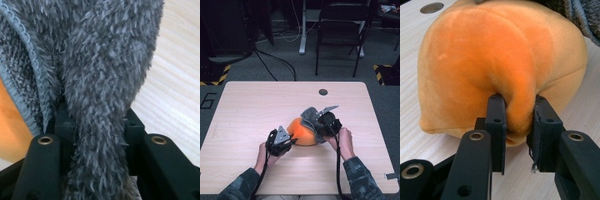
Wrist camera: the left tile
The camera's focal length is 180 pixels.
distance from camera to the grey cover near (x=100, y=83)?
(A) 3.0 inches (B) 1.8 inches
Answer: A
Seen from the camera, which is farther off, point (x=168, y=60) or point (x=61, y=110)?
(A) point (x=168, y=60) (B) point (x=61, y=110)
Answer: A
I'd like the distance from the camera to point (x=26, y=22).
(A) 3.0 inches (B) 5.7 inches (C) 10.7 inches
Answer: A
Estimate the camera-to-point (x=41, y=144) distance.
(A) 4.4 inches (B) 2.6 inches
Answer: B
